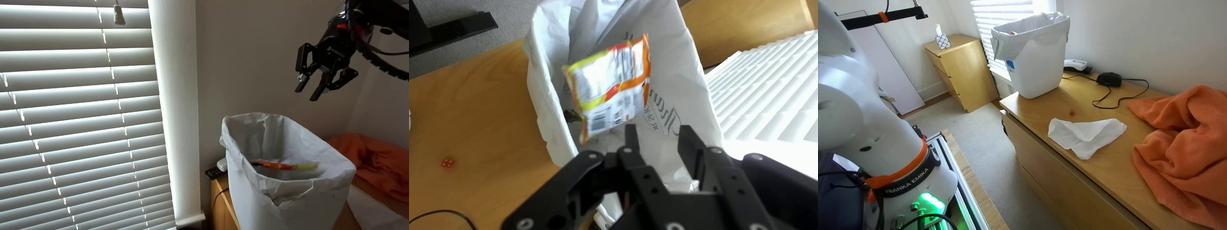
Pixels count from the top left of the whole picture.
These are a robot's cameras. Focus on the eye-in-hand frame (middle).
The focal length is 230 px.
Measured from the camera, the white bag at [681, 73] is 14.1in away.
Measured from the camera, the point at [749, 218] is 2.8in away.
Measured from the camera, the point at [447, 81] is 17.0in away.
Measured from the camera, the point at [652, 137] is 16.1in away.
